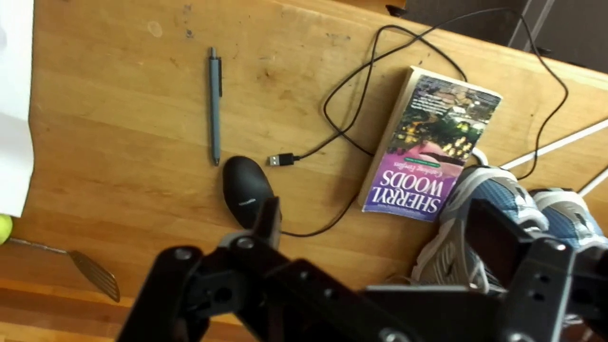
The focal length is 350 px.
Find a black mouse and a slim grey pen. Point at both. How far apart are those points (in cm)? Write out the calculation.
Black mouse: pixel (248, 190), depth ≈ 42.5 cm
Slim grey pen: pixel (214, 60), depth ≈ 37.9 cm
Gap in the image plane ≈ 14.7 cm
Depth gap = 42.5 - 37.9 = 4.6 cm
Total distance = sqrt(gap in the image plane^2 + depth gap^2) = sqrt(14.7^2 + 4.6^2) = 15.4 cm
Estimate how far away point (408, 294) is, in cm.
9.4
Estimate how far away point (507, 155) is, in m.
0.44
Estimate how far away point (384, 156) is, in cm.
38.6
